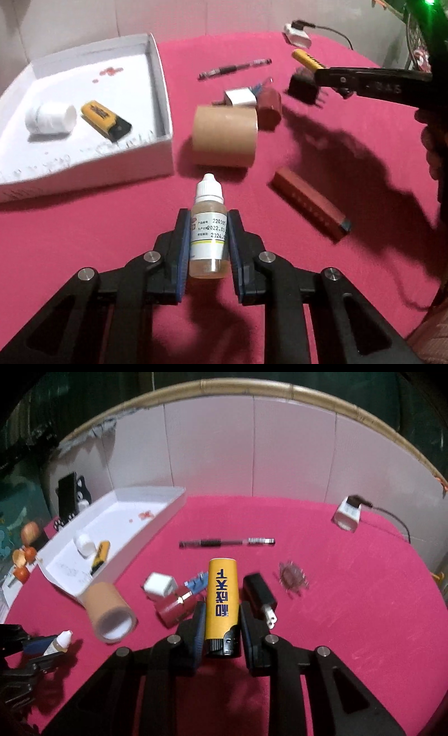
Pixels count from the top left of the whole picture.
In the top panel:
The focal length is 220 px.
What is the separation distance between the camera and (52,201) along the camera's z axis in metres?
0.15

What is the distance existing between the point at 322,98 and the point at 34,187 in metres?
0.36

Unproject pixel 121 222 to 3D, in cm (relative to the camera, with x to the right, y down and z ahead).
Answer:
(-7.7, 3.2, 14.9)

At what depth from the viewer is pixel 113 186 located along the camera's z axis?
166 millimetres

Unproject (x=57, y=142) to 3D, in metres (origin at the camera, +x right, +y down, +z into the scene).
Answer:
(-0.181, -0.040, 0.184)

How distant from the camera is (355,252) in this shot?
15.1 cm

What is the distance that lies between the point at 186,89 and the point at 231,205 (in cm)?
17.7

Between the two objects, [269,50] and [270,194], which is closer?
[270,194]

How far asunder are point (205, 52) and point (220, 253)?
37.0cm

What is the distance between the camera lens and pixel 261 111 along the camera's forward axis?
21.2 centimetres

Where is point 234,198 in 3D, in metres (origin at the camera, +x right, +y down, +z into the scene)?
(0.008, 0.013, 0.174)

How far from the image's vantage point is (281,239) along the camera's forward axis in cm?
15.5

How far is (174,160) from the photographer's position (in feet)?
0.62

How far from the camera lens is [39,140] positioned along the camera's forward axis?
181 millimetres

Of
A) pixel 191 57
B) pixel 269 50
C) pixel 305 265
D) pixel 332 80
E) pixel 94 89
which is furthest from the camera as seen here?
pixel 269 50

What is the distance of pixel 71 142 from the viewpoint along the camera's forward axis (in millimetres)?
186

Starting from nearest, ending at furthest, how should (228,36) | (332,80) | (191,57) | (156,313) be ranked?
(156,313) → (332,80) → (191,57) → (228,36)

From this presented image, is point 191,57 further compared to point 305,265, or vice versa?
point 191,57

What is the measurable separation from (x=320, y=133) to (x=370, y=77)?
0.390 ft

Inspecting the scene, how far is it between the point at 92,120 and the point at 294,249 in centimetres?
23.0

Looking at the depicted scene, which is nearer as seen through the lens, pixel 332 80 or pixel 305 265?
pixel 305 265

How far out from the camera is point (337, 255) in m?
0.15

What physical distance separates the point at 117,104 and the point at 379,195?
317 millimetres
